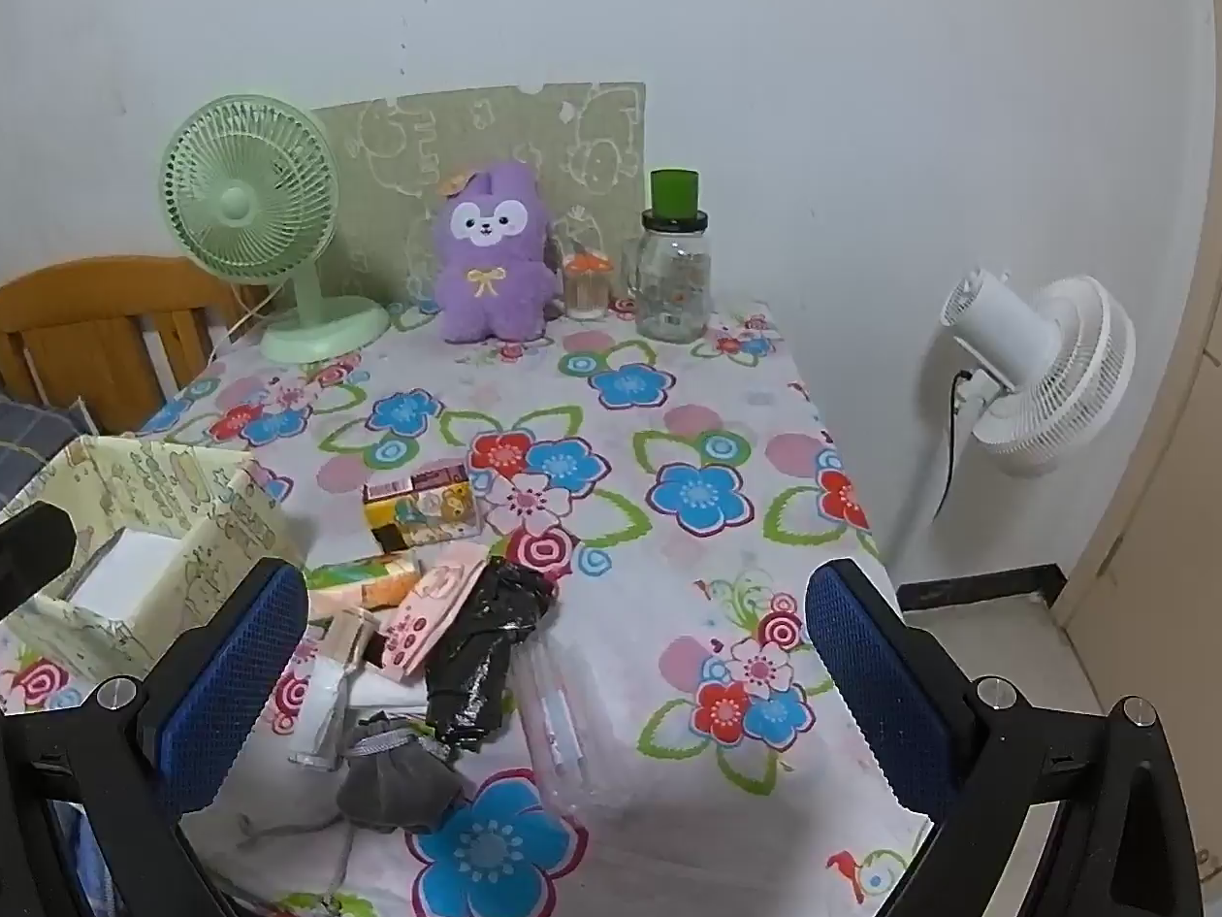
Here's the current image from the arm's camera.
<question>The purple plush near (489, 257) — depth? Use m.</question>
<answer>0.662 m</answer>
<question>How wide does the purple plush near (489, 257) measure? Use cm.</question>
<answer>13.0 cm</answer>
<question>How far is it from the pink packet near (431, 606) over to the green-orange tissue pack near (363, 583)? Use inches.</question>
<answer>2.0 in</answer>
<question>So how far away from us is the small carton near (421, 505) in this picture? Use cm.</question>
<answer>38.4 cm</answer>
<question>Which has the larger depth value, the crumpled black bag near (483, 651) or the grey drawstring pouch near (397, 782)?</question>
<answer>The crumpled black bag</answer>
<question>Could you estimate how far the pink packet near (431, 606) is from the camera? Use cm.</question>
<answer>30.0 cm</answer>
